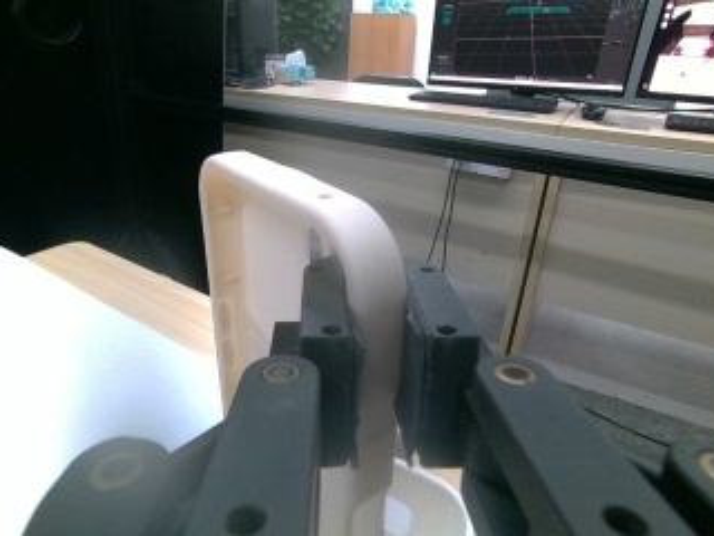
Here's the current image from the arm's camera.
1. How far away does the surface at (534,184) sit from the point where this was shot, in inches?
51.0 inches
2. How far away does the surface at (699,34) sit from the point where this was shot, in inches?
50.2 inches
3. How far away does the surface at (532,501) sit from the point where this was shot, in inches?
2.2 inches
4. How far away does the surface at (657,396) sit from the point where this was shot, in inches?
55.9 inches
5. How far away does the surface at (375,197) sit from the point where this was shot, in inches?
60.4 inches
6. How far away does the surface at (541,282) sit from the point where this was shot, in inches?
54.9 inches
